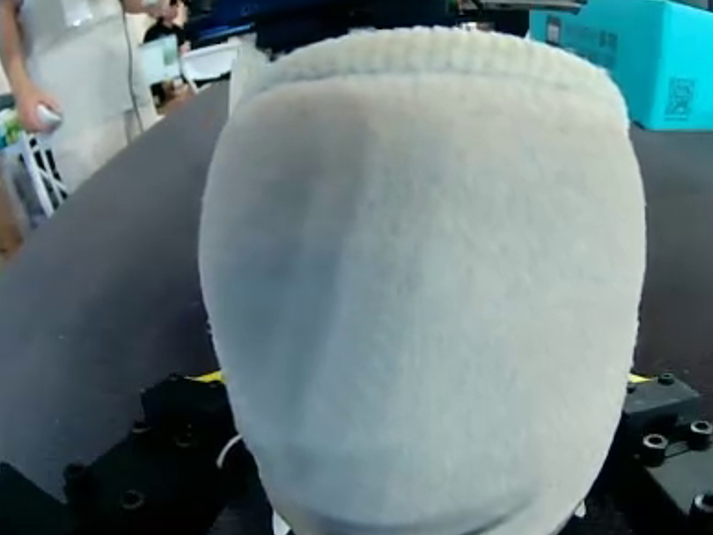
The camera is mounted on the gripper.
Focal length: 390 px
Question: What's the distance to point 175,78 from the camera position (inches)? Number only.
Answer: 86.3

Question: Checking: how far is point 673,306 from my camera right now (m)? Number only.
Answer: 0.137

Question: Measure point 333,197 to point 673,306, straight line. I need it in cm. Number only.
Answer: 17.9

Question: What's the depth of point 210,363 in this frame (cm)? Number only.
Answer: 16.2

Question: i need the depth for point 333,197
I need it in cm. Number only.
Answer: 4.5

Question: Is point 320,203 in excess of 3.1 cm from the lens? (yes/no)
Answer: Yes.

